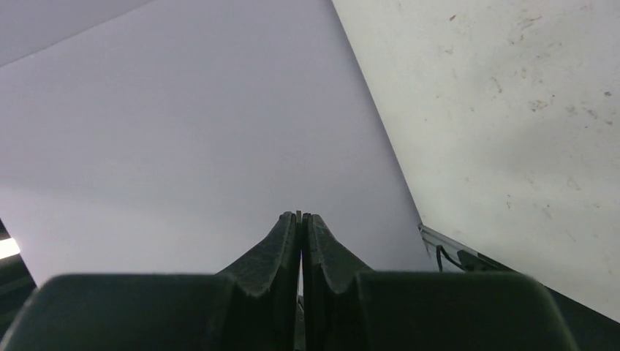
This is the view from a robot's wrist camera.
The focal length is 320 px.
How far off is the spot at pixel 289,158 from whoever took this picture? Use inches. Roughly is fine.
It's about 30 in away.
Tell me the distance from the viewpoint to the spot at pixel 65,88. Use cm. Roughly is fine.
It's about 73 cm away.
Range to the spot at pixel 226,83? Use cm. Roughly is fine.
The camera is 75 cm from the spot at pixel 226,83.
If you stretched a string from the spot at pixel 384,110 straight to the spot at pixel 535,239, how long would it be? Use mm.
About 420 mm.
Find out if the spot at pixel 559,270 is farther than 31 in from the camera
nope
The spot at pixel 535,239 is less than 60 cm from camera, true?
yep
